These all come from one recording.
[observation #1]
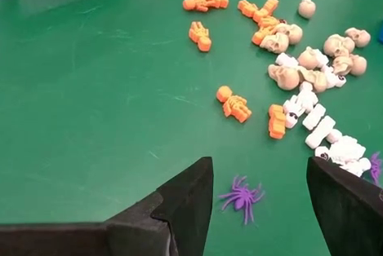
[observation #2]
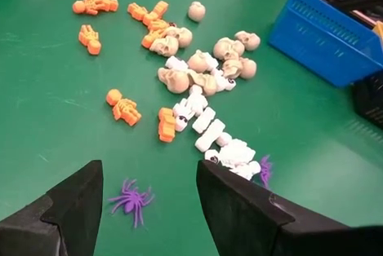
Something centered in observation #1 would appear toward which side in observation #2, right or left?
left
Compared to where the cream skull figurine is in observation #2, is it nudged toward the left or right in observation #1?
right
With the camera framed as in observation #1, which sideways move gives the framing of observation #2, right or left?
right
